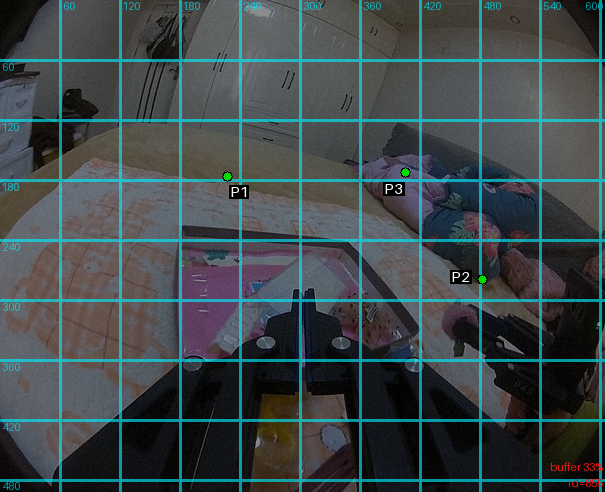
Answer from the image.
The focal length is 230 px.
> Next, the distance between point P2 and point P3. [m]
Approximately 0.584 meters.
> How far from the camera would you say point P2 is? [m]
Approximately 0.635 meters.
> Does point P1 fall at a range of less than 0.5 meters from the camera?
Nope.
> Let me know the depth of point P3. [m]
Approximately 0.967 meters.
